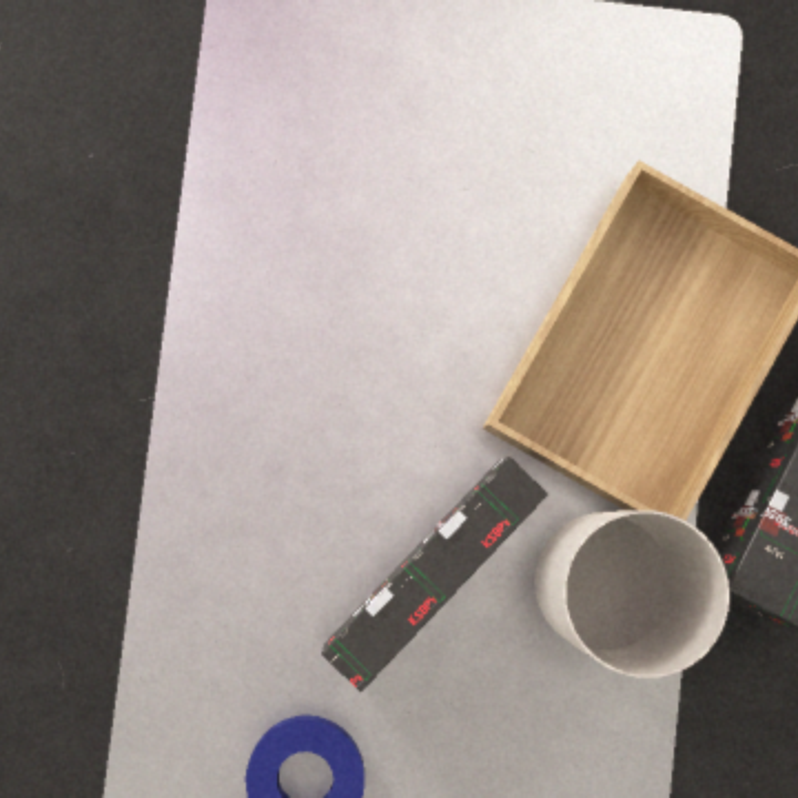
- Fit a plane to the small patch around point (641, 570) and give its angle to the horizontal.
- approx. 0 degrees
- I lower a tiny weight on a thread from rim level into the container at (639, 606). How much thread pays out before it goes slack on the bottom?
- approx. 11.8 cm
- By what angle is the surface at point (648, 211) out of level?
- approx. 1 degree
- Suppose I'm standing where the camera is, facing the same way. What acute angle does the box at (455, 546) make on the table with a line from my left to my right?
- approx. 46 degrees
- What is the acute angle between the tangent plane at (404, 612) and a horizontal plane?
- approx. 0 degrees
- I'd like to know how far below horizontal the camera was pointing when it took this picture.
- approx. 85 degrees
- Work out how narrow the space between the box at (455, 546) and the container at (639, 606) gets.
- approx. 2.2 cm
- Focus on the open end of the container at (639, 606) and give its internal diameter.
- approx. 8.0 cm
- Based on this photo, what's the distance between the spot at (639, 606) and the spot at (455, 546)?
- approx. 13.2 cm
